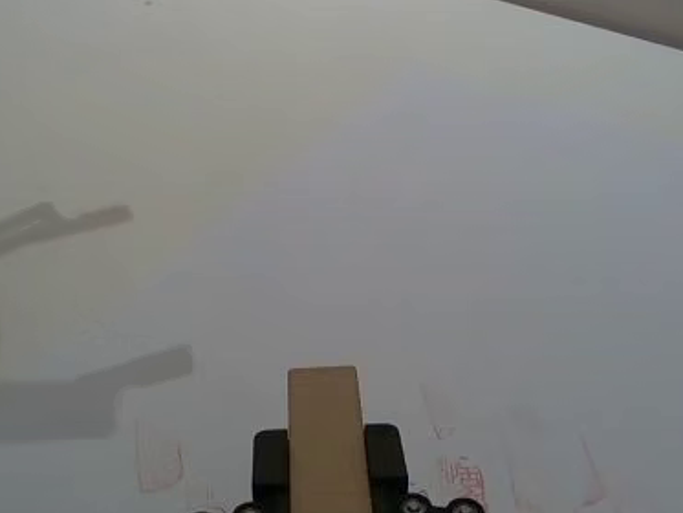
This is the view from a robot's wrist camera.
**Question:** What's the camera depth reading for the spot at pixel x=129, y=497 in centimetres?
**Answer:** 18.8

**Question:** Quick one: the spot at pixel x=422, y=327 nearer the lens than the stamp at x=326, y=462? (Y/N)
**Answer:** N

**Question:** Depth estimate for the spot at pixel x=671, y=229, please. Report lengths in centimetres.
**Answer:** 28.8

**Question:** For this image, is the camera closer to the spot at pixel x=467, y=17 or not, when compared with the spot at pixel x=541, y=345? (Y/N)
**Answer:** N

